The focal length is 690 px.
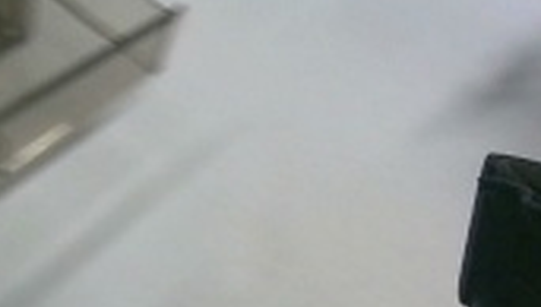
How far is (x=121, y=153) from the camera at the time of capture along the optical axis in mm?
260

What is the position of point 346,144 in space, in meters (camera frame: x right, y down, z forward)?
(0.031, -0.004, 0.303)

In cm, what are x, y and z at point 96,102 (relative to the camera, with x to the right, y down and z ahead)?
(-5.7, -1.7, 22.1)

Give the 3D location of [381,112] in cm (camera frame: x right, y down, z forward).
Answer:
(4.8, -1.8, 32.5)

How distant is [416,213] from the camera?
0.29 meters

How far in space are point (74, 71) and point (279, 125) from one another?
120 mm

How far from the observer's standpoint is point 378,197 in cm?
28.7

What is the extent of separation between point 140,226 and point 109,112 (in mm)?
56

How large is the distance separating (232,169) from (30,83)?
0.09 meters

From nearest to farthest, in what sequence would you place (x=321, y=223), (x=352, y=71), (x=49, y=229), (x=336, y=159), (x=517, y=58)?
1. (x=49, y=229)
2. (x=321, y=223)
3. (x=336, y=159)
4. (x=352, y=71)
5. (x=517, y=58)

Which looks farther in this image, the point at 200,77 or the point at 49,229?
the point at 200,77

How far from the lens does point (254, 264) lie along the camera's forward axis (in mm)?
245

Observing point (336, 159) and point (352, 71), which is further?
point (352, 71)

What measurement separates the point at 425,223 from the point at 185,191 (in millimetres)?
97

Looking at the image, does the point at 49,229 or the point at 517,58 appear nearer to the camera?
the point at 49,229

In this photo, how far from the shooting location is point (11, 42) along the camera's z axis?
0.27 metres

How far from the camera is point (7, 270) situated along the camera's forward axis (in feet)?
0.69

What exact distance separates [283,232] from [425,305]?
0.06 metres

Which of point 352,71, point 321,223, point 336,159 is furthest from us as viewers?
point 352,71

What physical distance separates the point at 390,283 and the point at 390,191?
4.5 centimetres

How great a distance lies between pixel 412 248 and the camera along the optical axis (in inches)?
10.80

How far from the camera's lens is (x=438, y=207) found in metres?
0.29

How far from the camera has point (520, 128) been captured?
13.67 inches
